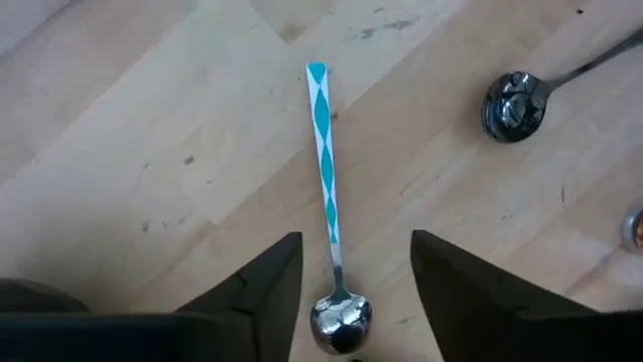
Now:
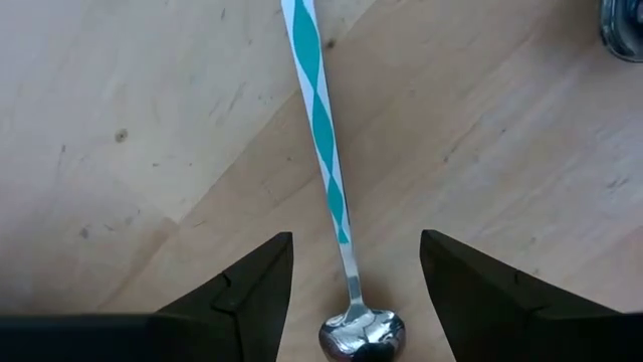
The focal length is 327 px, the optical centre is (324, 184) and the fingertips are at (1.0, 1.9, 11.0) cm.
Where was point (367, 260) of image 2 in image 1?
[348, 259]
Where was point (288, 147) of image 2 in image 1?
[301, 177]
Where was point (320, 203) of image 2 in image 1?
[319, 217]
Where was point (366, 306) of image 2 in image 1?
[346, 291]
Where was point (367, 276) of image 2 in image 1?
[347, 271]
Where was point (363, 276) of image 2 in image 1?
[345, 270]
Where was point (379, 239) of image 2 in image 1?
[356, 246]
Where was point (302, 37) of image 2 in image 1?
[320, 111]
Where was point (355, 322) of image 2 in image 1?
[336, 306]
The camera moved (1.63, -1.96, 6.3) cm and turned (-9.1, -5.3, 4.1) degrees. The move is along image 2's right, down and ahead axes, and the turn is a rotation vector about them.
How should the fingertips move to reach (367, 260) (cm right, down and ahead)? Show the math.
In image 1: (348, 259)
Lens distortion: small
With the camera's turn undone = (348, 259) rotated by (9.1, 5.3, -4.1) degrees = (381, 203)
Parallax in y = 203 - 260 = -57 px
Pixels from centre = 203 - 184 = 19 px
Depth = (focal length * move down - pixels from centre * move ahead) / parallax = (327 * (-1.96) - 19 * 6.3) / (-57) = (-640.92 - 119.7) / (-57) = -760.62 / (-57) = 13.3 cm
Right of the camera = (x - centre x) * depth / focal length = (367 - 324) * 13.3 / 327 = 1.7 cm
Down from the camera = (y - centre y) * depth / focal length = (260 - 184) * 13.3 / 327 = 3.1 cm
From the fingertips = (right, down, depth) - fingertips = (1.7, 3.1, 13.3) - (1.0, 1.9, 11.0) = (0.7, 1.2, 2.3) cm
Between the fingers? no
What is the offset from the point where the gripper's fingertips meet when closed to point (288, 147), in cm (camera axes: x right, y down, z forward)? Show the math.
In image 1: (301, 177)
Lens distortion: small
With the camera's turn undone = (301, 177) rotated by (9.1, 5.3, -4.1) degrees = (329, 125)
Parallax in x = 329 - 288 = 41 px
Pixels from centre = 329 - 324 = 5 px
Depth = (focal length * move right - pixels from centre * move ahead) / parallax = (327 * 1.63 - 5 * 6.3) / 41 = (533.01 - 31.5) / 41 = 501.51 / 41 = 12.2 cm
Right of the camera = (x - centre x) * depth / focal length = (288 - 324) * 12.2 / 327 = -1.3 cm
Down from the camera = (y - centre y) * depth / focal length = (147 - 184) * 12.2 / 327 = -1.4 cm
From the fingertips = (right, down, depth) - fingertips = (-1.3, -1.4, 12.2) - (1.0, 1.9, 11.0) = (-2.3, -3.3, 1.2) cm
Between the fingers? no
